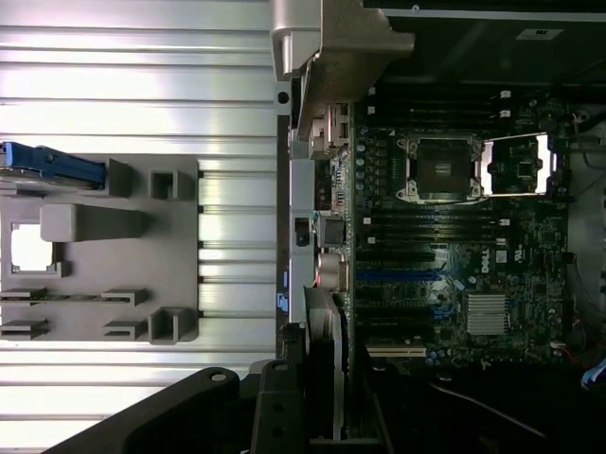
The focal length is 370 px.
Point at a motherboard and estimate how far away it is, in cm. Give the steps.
Position in the image: (451, 182)
Edge pixels: (450, 93), (453, 366)
Apparent size = √((453 - 450)² + (366 - 93)²) = 273 px
True size ≈ 30.1 cm
Distance from the camera = focal length · true size / apparent size = 370 · 30.1 / 273 = 40.8 cm
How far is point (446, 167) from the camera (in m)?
0.404
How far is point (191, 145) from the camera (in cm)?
41.9
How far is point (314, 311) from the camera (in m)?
0.132
